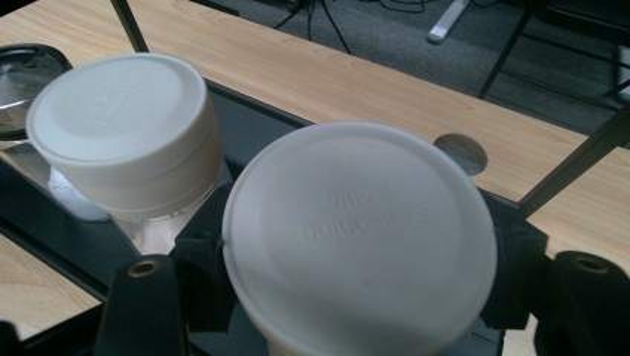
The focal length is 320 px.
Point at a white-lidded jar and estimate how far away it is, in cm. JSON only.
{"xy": [360, 238], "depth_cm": 7.2}
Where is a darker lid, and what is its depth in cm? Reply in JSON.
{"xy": [23, 73], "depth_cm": 16.1}
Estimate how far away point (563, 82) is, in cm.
136.5
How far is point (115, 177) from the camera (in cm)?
10.0
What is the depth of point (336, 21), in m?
1.667
